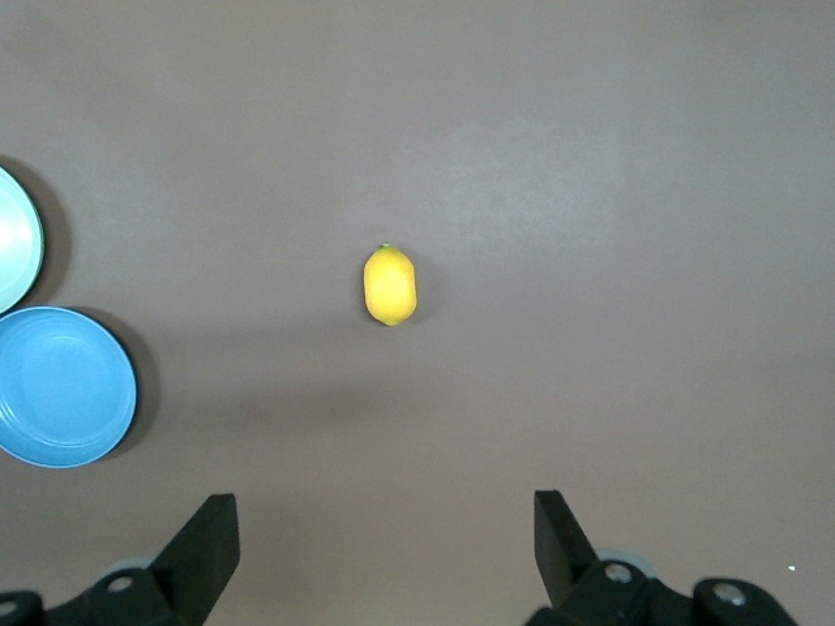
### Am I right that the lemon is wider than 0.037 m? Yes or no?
Yes.

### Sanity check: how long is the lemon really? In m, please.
0.092 m.

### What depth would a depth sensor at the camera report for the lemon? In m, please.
0.543 m.

